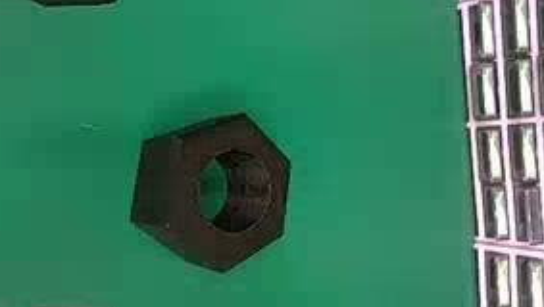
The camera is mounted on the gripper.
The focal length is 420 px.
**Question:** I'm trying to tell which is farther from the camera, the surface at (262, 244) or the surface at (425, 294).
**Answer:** The surface at (425, 294)

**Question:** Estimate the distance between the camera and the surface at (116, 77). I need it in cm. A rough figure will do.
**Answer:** 27 cm

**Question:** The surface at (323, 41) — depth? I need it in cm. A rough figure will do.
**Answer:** 37 cm

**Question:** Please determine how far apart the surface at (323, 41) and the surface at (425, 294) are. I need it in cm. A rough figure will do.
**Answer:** 31 cm

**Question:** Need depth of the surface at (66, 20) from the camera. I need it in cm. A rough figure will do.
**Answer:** 25 cm

